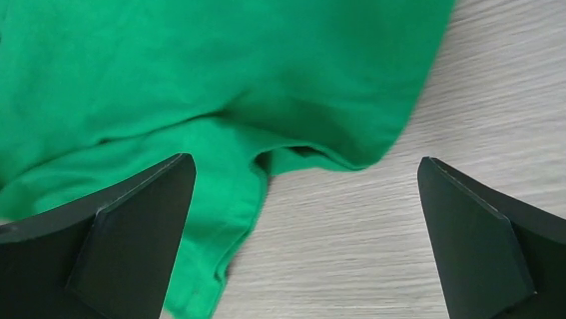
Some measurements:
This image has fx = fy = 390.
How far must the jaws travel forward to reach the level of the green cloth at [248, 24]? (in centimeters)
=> 10.6
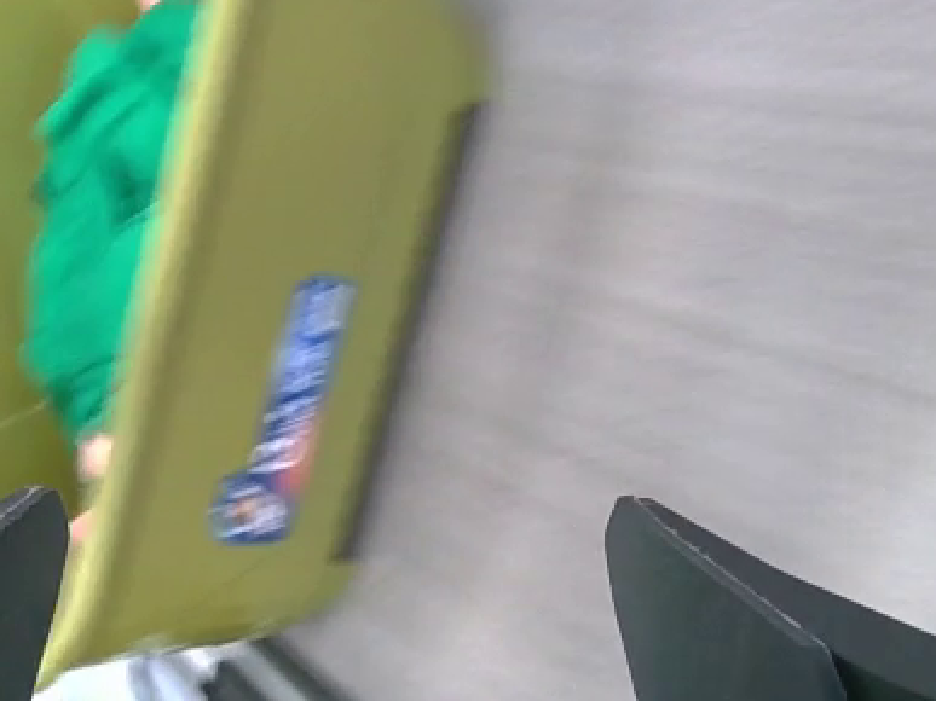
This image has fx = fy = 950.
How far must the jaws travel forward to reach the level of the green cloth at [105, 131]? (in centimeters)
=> 32.8
